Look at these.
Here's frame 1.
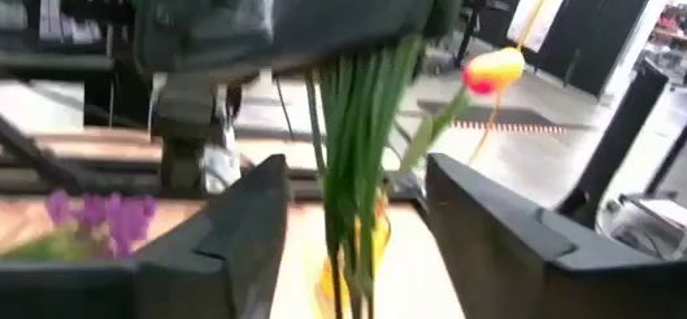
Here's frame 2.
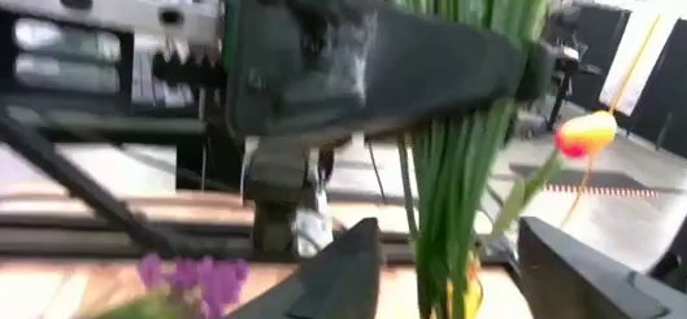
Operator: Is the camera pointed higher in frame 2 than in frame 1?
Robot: Yes.
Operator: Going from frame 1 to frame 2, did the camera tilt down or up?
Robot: Up.
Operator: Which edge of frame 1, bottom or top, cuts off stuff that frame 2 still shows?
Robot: Top.
